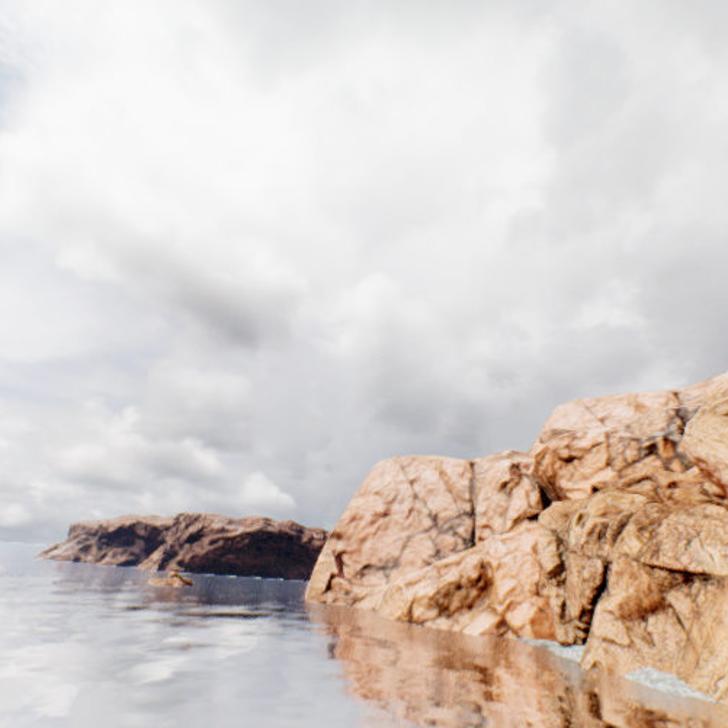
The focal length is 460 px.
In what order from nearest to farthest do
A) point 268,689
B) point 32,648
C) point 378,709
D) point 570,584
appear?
point 378,709 → point 268,689 → point 32,648 → point 570,584

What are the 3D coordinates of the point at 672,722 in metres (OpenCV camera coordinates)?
(16.33, 19.04, 25.24)

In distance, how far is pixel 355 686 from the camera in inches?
1084

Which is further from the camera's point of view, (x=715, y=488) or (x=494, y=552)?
(x=494, y=552)

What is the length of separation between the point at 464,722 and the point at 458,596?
1444 inches

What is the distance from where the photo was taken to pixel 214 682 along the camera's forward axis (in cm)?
2631

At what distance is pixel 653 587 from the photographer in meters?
39.6

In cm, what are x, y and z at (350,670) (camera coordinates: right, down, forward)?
(-89, 2042, 3131)

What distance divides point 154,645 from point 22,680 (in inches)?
456

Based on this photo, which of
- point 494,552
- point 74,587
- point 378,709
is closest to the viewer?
point 378,709

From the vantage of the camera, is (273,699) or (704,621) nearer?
(273,699)

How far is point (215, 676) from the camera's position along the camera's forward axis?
2744cm

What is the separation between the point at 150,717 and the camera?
20.4 meters

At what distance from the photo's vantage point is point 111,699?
22118 millimetres

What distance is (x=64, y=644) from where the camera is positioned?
32.6 m

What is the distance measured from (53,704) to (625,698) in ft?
105

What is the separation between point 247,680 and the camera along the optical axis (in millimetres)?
27160

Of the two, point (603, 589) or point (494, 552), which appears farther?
point (494, 552)

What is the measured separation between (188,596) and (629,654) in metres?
57.2

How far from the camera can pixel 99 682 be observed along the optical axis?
24.6 meters

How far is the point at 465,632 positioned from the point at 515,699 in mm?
27194

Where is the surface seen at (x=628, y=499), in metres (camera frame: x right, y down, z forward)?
(27.46, 14.05, 49.00)

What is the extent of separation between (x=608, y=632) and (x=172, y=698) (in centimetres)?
3386
